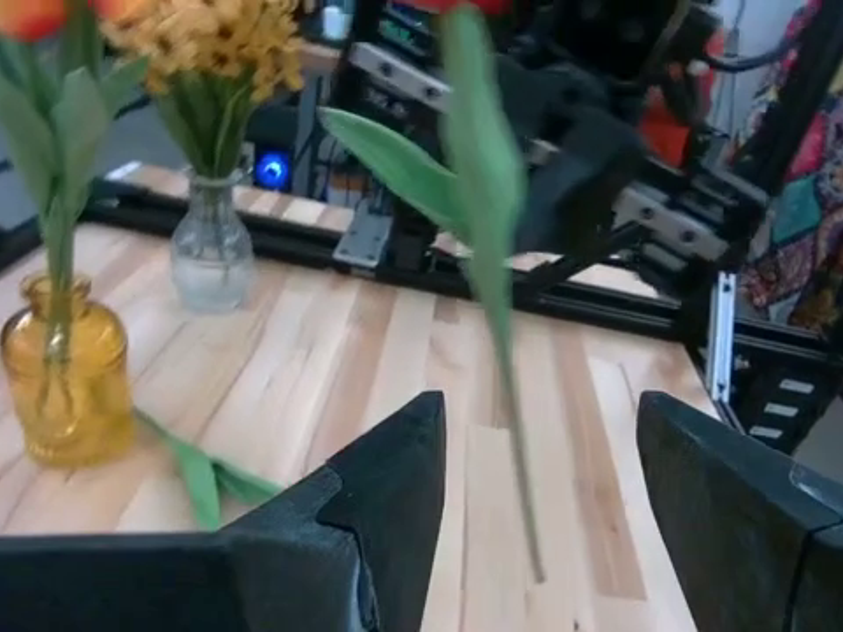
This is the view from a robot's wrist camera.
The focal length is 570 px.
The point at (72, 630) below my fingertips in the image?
yes
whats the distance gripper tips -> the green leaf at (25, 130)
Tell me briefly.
approx 271mm
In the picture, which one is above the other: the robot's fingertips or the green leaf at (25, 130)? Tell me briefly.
In the picture, the green leaf at (25, 130) is above the robot's fingertips.
